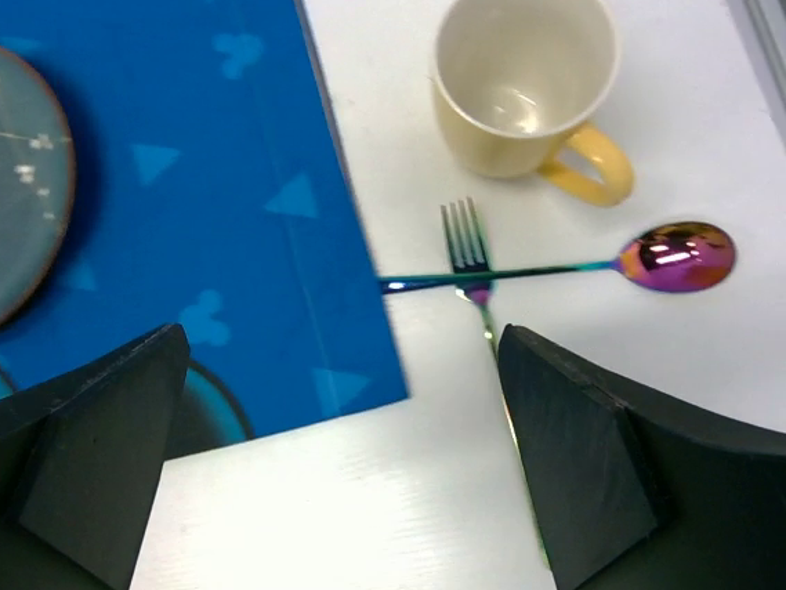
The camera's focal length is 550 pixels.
> Rejecting the object shown higher in the frame, which of the pale yellow mug at column 524, row 68 or the fork at column 466, row 254 would be chosen?
the fork
> I want a half-size crop that includes the pale yellow mug at column 524, row 68. Which half do I discard, left or right?
left
> In image pixels, stepping by dx = x of the iridescent spoon at column 676, row 257 minus x of the fork at column 466, row 254 moves you which way, left or right?
right
> Which side edge of the image, left or right, would the placemat at column 206, row 137 reach first if pushed sideways along the shortest route out?
left
> With a horizontal ruler's zero at the left edge of the photo, which has the smaller reading, the iridescent spoon at column 676, row 257 or the fork at column 466, row 254?
the fork
